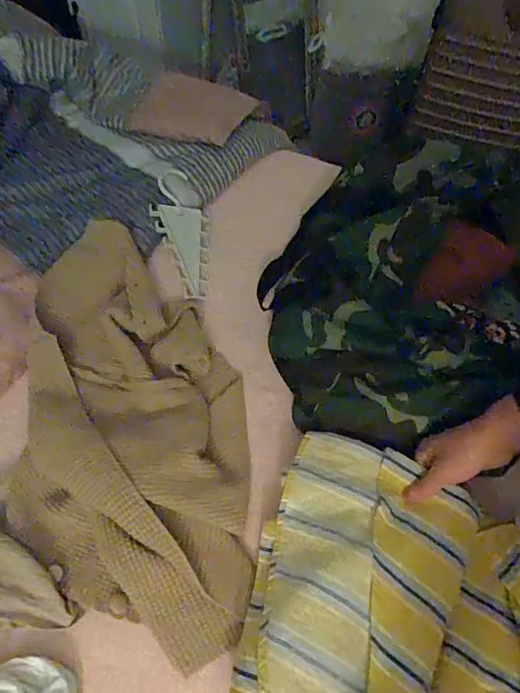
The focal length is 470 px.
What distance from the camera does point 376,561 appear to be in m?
0.464

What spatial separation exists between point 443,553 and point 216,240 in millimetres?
538

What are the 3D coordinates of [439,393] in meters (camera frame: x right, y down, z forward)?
(0.205, 0.053, 0.532)

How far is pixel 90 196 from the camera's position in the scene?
2.495 ft

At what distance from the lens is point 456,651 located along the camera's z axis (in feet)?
1.523

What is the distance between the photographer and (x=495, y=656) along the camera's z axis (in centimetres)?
46.7

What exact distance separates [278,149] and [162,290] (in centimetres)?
40.4

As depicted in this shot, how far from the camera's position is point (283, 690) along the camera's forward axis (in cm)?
39.9

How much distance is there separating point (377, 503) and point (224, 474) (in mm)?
177

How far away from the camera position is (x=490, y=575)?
50.4 cm

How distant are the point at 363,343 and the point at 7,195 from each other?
610 mm

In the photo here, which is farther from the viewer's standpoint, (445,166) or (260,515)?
(445,166)

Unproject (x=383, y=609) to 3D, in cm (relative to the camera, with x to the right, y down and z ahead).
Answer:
(11.8, 25.3, 44.7)

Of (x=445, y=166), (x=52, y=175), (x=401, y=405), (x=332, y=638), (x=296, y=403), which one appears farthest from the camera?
(x=52, y=175)

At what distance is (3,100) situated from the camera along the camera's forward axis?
763 mm

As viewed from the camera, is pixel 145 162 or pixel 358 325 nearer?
pixel 358 325

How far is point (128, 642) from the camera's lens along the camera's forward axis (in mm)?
477

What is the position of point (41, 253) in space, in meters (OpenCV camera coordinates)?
(-0.327, -0.139, 0.698)

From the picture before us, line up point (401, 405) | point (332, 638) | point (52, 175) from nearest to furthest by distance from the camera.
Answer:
point (332, 638)
point (401, 405)
point (52, 175)

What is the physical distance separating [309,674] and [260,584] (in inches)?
3.72

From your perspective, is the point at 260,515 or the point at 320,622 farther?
the point at 260,515

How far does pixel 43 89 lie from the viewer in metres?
0.790

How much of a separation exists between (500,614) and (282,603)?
0.238m
